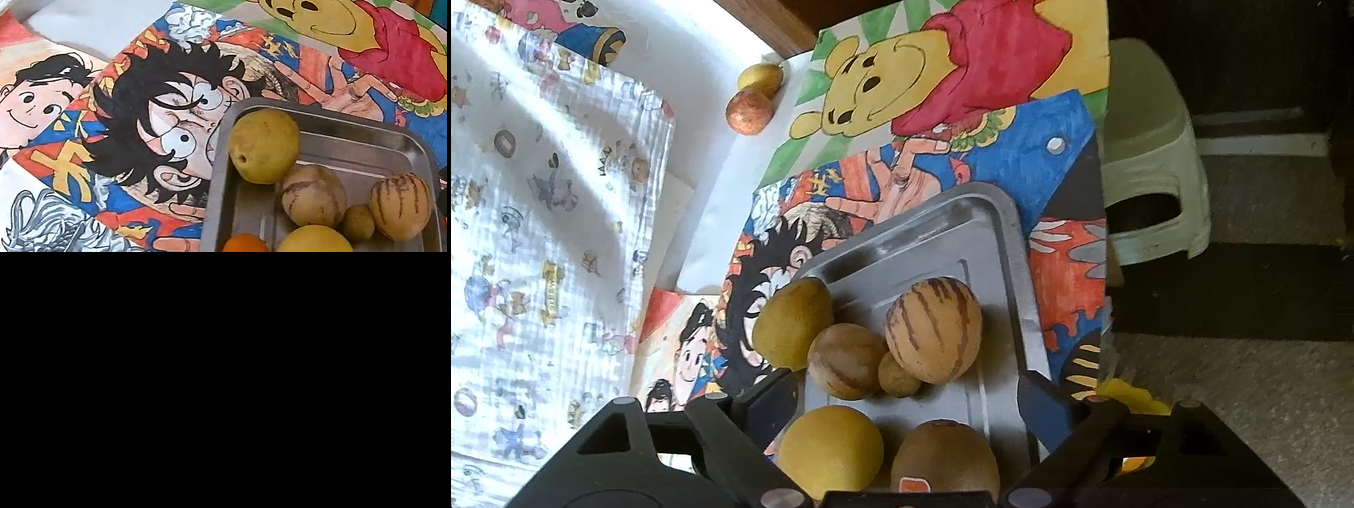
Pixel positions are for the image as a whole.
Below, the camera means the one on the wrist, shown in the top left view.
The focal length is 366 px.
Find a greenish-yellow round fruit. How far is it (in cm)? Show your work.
Position in the image: (263, 147)
Opposite edges: (261, 183), (266, 107)
Span in the image = √((266 − 261)² + (183 − 107)²) = 76 px
Real span ≈ 5.5 cm
Depth = focal length × real span ÷ span in the image = 366 × 5.5 ÷ 76 = 26.5 cm
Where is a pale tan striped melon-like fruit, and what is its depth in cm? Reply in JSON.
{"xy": [313, 195], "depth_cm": 24.7}
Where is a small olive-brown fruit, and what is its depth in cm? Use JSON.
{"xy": [358, 222], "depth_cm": 25.8}
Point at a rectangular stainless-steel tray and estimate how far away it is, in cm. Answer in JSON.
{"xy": [321, 131], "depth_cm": 32.0}
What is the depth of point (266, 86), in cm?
34.6
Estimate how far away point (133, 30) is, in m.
0.364
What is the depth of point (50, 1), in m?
0.373
